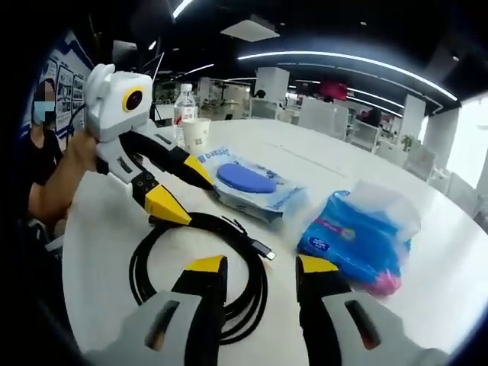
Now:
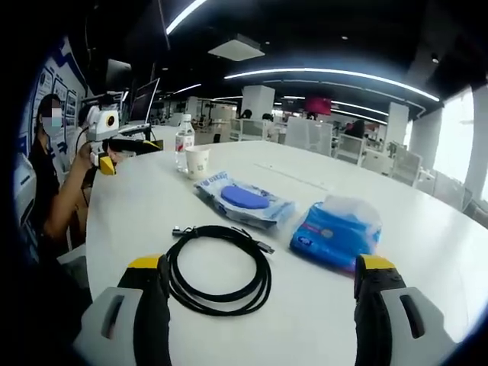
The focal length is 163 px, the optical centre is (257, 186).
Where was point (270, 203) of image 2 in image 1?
[277, 187]
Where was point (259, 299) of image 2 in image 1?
[247, 322]
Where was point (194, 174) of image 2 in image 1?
[191, 149]
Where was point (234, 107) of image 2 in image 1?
[247, 89]
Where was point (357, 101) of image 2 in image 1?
[373, 90]
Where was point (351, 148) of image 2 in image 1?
[365, 136]
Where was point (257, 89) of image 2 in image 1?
[271, 71]
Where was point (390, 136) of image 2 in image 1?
[404, 129]
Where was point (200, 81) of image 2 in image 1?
[213, 61]
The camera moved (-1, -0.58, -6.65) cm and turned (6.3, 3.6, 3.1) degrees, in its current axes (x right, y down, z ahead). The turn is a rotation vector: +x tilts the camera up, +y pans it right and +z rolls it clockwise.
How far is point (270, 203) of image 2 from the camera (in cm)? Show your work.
In image 1: (277, 187)
Lens distortion: small
Corrected for the turn = (277, 187) rotated by (-6.3, -3.6, -3.1) degrees = (267, 204)
Parallax in x = 267 - 270 = -3 px, too small to triangulate
Estimated depth ≈ 33.3 cm
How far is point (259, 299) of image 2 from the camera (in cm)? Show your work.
In image 1: (247, 322)
Lens distortion: too large to triangulate
Estimated depth ≈ 14.9 cm
